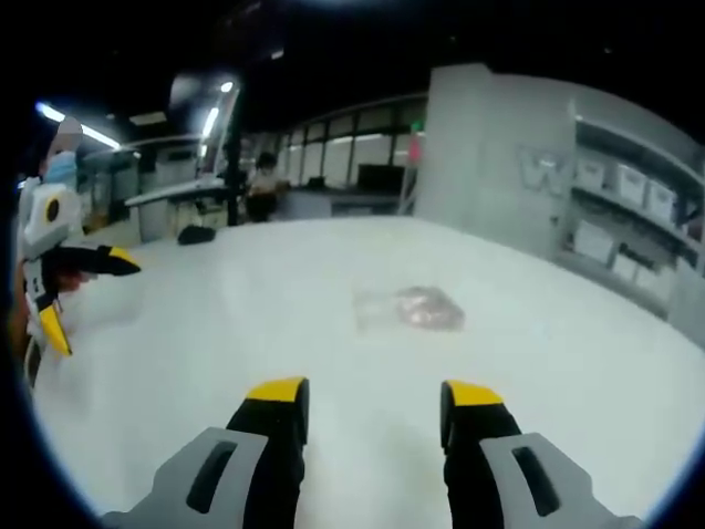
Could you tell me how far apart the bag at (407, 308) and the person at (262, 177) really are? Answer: I get 280.7 centimeters.
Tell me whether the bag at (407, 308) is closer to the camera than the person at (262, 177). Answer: Yes.
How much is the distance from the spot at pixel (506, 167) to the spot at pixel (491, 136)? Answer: 47.3 centimeters or so.
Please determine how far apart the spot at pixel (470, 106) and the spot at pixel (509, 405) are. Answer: My estimate is 359.3 centimeters.
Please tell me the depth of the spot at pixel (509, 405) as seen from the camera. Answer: That's 13.9 centimeters.
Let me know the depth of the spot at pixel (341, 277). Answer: That's 36.7 centimeters.
